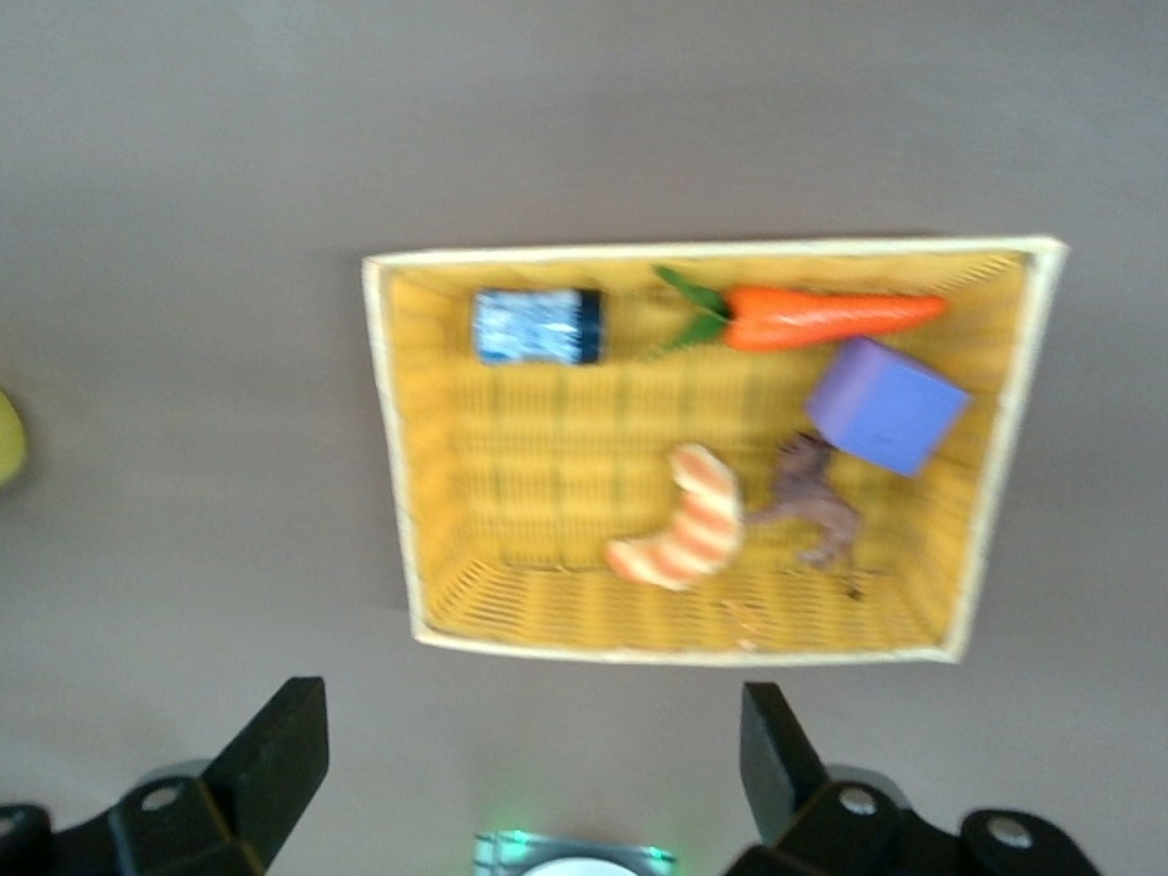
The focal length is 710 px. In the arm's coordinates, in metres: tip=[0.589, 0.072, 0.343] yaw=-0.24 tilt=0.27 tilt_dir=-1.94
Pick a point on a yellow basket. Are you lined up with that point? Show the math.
Yellow basket: at (524, 464)
Spot straight below the gripper: (581, 359)
Gap right in the image ~ -0.045 m
Gap up in the image ~ -0.092 m
Image right, in the arm's axes = (cos(yaw), sin(yaw)) = (cos(-0.24), sin(-0.24)) = (0.971, -0.238)
Image up, in the arm's axes = (-sin(yaw), cos(yaw)) = (0.238, 0.971)
Move = gap right * image right + gap up * image up = -0.045 * (0.971, -0.238) + (-0.092) * (0.238, 0.971) = (-0.066, -0.079) m
Target = tip + move = (0.589, 0.072) + (-0.066, -0.079) = (0.523, -0.007) m
Length of the move = sqrt((-0.066)**2 + (-0.079)**2) = 0.103 m
Lined up (within 0.02 m)? 0.103 >= 0.02, so no
